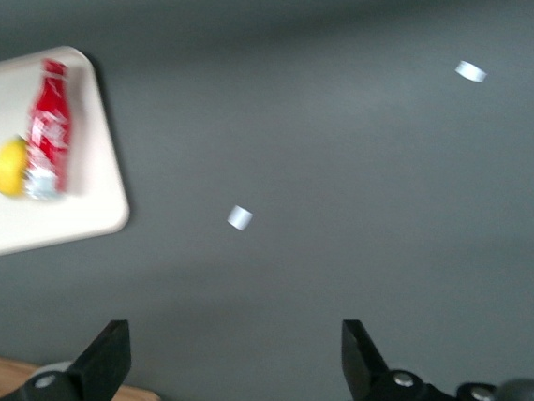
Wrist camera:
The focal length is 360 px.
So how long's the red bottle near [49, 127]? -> Roughly 19.3 cm.
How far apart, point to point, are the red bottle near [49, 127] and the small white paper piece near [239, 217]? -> Roughly 28.8 cm.
